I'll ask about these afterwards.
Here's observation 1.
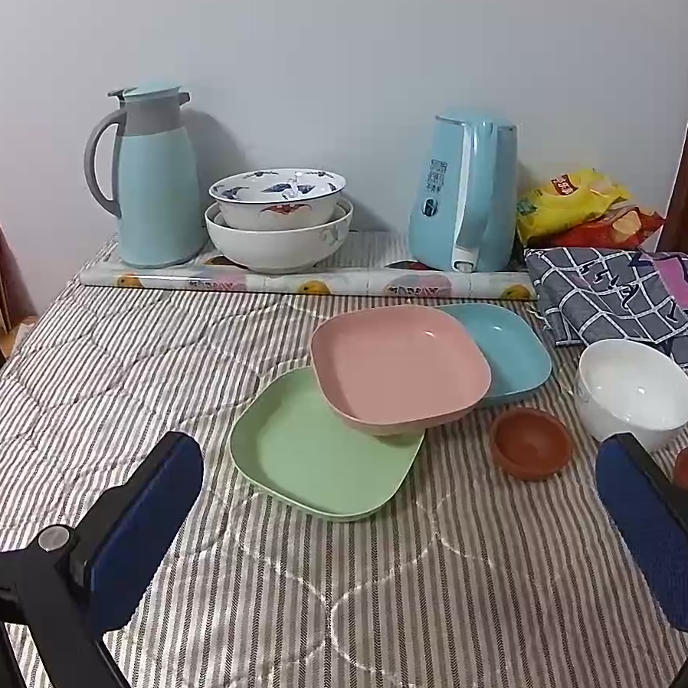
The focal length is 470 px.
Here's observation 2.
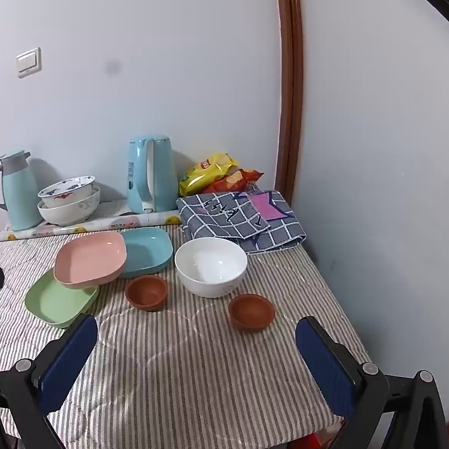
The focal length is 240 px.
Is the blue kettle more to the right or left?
left
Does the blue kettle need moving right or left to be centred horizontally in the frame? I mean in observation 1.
left
